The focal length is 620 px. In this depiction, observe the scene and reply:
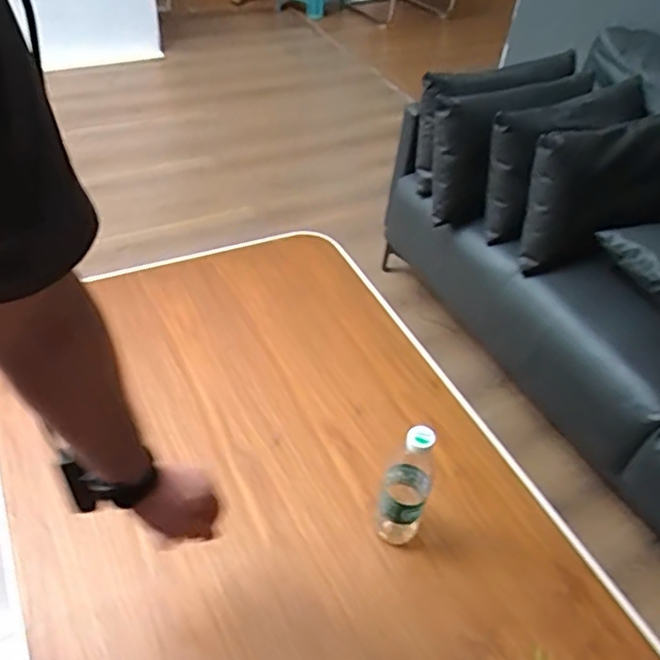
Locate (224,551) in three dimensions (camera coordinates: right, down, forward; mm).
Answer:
(-149, 312, 875)

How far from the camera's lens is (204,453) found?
996 millimetres

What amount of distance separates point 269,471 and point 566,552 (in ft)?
1.506

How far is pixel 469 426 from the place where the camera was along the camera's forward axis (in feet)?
3.551

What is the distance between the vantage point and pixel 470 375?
1969 millimetres

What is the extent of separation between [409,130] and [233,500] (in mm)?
1327

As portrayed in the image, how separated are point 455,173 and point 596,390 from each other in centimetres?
65.9

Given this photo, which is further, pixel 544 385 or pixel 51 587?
pixel 544 385

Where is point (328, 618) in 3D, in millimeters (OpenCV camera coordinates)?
(-3, 384, 829)

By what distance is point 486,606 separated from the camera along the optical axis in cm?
85.2

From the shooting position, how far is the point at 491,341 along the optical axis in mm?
1802

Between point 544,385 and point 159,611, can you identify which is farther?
point 544,385

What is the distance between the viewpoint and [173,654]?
0.784 m

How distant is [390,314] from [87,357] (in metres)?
0.857

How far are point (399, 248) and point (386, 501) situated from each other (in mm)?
1285

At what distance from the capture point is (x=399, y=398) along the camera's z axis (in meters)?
1.103

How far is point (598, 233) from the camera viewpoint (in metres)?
1.503

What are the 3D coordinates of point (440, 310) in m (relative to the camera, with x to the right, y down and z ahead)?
(0.372, -0.066, 2.095)

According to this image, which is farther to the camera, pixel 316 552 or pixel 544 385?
pixel 544 385

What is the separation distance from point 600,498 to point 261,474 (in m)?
1.019

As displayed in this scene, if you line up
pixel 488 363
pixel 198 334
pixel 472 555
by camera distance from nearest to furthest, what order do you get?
1. pixel 472 555
2. pixel 198 334
3. pixel 488 363

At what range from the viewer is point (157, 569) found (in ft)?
2.793

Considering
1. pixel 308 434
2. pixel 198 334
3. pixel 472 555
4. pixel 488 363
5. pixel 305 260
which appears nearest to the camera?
pixel 472 555
